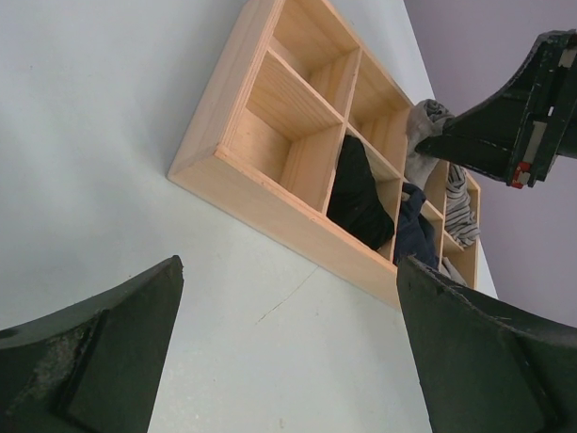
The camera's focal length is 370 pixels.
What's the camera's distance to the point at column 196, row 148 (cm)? 19.6 centimeters
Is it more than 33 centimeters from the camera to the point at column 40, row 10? no
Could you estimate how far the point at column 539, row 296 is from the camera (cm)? 57.5 centimeters
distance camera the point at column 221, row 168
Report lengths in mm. 186 millimeters
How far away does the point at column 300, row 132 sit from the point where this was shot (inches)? 10.6 inches
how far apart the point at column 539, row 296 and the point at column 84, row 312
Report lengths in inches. 26.4 inches
